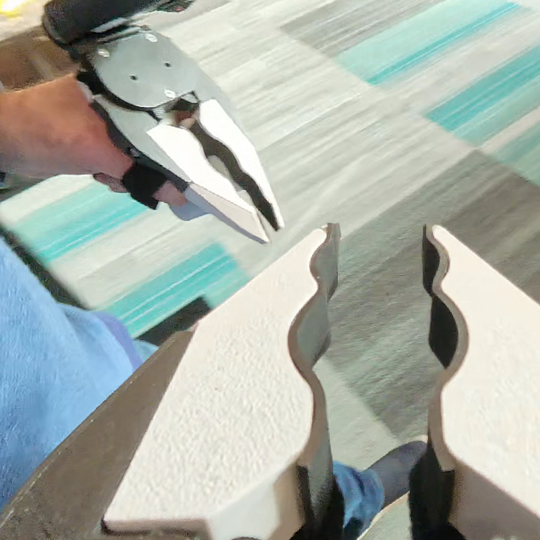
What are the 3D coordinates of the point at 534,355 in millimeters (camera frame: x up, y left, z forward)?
(-15, -46, 80)

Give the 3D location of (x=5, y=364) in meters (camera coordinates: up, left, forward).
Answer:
(-0.036, 0.095, 0.220)

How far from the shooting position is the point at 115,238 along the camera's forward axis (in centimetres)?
187.4

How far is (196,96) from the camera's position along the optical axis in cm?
36.9

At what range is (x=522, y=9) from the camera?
2.194 m

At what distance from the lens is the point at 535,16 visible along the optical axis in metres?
2.137

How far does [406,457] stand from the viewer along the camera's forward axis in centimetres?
105.3

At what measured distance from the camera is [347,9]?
8.357ft

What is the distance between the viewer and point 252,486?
6.8cm

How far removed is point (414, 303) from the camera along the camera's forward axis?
138.2 centimetres

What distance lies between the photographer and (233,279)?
1.619 m
